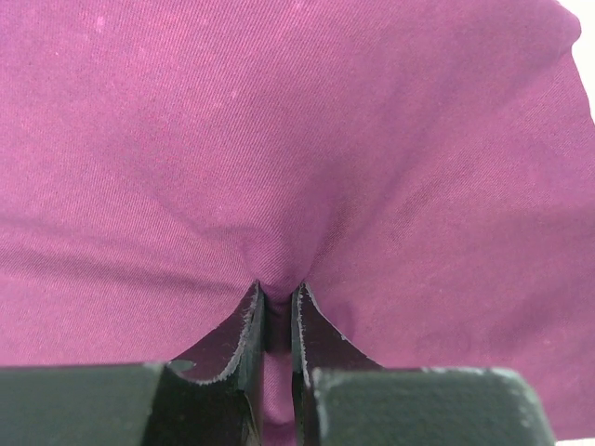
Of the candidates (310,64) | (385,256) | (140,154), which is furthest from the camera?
(385,256)

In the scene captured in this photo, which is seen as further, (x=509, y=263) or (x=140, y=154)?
(x=509, y=263)

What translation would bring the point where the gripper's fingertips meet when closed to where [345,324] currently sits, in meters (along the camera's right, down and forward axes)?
(0.028, 0.023, 0.024)

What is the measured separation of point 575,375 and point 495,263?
7.4 centimetres

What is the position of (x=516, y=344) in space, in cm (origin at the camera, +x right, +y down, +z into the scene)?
(10.3, 5.7, 17.3)

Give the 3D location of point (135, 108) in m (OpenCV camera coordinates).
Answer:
(-0.059, -0.041, 0.126)

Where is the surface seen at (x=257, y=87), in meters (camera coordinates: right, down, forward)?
(-0.014, -0.043, 0.112)

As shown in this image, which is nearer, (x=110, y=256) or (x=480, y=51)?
(x=480, y=51)

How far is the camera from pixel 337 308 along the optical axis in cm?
16.7

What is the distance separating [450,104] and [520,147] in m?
0.036

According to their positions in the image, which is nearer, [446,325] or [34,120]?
[34,120]

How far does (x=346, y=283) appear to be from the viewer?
0.534 feet

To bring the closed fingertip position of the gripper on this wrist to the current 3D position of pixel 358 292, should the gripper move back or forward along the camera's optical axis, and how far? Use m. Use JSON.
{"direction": "forward", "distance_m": 0.019}

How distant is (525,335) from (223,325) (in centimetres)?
15.1

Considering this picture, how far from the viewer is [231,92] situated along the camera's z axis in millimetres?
113

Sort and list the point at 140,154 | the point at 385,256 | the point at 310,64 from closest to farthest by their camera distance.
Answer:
the point at 310,64 < the point at 140,154 < the point at 385,256

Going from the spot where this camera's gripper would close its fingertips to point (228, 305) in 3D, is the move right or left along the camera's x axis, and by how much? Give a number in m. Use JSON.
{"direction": "left", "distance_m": 0.024}

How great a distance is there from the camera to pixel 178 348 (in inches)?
6.49

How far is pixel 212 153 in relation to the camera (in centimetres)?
12.3

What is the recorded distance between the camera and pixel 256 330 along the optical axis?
3.66 inches

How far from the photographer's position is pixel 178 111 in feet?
0.399

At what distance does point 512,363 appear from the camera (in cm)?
17.6

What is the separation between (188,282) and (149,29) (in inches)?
3.78

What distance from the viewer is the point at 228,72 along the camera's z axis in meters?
0.111

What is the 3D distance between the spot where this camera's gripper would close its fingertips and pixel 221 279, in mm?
26

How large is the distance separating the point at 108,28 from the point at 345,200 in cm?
10.0

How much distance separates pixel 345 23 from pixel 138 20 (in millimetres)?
65
